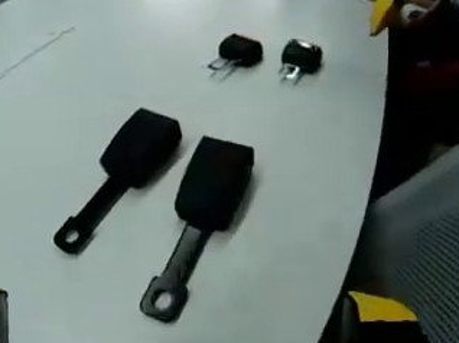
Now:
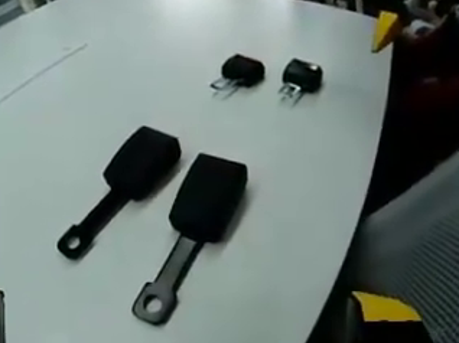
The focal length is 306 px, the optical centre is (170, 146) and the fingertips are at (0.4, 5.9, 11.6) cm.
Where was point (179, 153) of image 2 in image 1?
[180, 136]
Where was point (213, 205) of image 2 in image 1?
[219, 191]
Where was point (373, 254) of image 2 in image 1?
[382, 239]
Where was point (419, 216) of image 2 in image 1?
[429, 200]
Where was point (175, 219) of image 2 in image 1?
[180, 208]
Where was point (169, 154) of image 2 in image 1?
[170, 138]
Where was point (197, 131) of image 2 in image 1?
[197, 113]
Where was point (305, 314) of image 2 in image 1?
[319, 304]
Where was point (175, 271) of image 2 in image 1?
[183, 263]
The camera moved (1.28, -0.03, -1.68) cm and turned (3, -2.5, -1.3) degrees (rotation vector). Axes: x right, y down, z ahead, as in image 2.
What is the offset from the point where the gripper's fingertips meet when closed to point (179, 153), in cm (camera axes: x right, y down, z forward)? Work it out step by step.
In image 1: (180, 136)
Lens distortion: small
Corrected for the turn = (180, 136) rotated by (-3, 2.5, 1.3) degrees = (193, 152)
Disparity in x = 193 − 179 = 14 px
Pixels from centre = 193 − 170 = 23 px
Depth = (focal length × move right − pixels from centre × move ahead) / disparity = (306 × 1.28 − 23 × (-1.68)) / 14 = (391.68 − (-38.64)) / 14 = 430.32 / 14 = 30.7 cm
Right of the camera = (x − centre x) × depth / focal length = (179 − 170) × 30.7 / 306 = 0.9 cm
Down from the camera = (y − centre y) × depth / focal length = (153 − 146) × 30.7 / 306 = 0.7 cm
From the fingertips = (right, down, depth) − fingertips = (0.9, 0.7, 30.7) − (0.4, 5.9, 11.6) = (0.5, -5.2, 19.1) cm
Between the fingers? no
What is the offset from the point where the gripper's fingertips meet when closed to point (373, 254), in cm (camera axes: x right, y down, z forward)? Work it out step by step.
In image 1: (382, 239)
Lens distortion: too large to triangulate
Depth ≈ 20.5 cm
Right of the camera ≈ 17.1 cm
Down from the camera ≈ 9.1 cm
From the fingertips = (right, down, depth) − fingertips = (17.1, 9.1, 20.5) − (0.4, 5.9, 11.6) = (16.7, 3.2, 8.9) cm
Between the fingers? no
